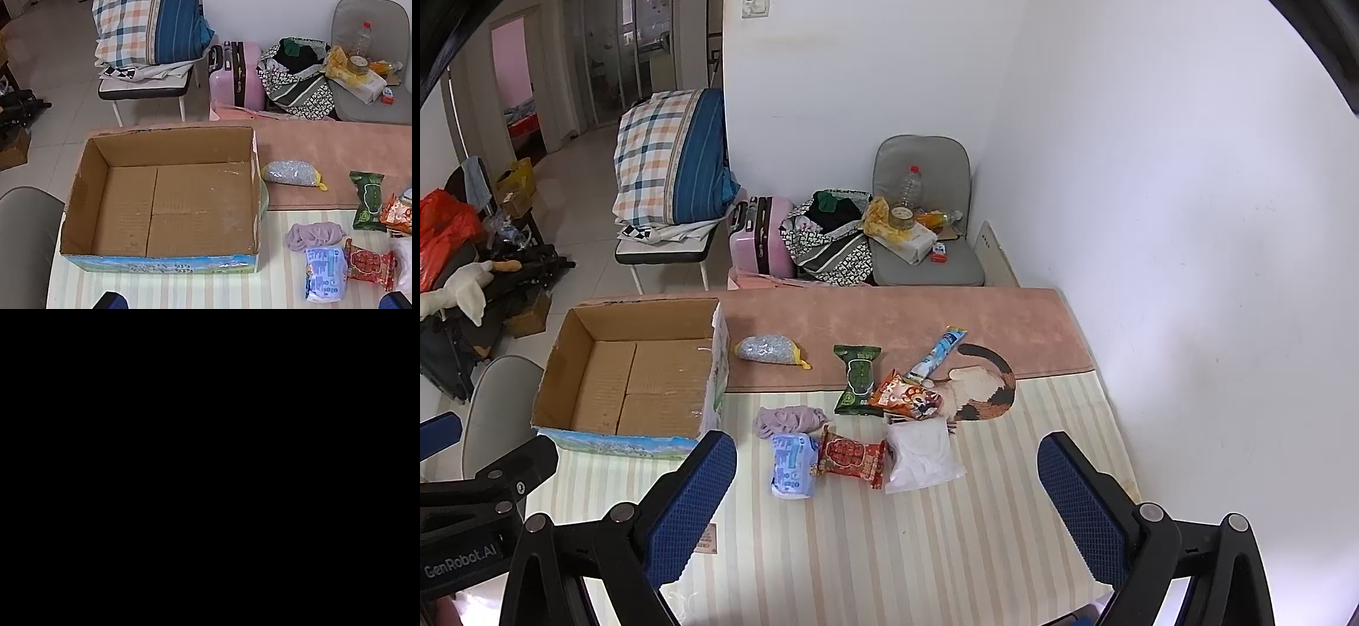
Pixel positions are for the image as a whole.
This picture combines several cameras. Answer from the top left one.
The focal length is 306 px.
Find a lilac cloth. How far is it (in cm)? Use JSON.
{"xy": [314, 236], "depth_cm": 61.8}
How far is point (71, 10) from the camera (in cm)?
256.6
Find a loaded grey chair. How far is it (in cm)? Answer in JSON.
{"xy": [375, 66], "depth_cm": 125.4}
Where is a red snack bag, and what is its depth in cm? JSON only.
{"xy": [369, 266], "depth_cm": 57.3}
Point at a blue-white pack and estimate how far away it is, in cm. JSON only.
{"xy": [323, 274], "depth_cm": 54.7}
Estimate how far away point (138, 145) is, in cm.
60.5
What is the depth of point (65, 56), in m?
2.09
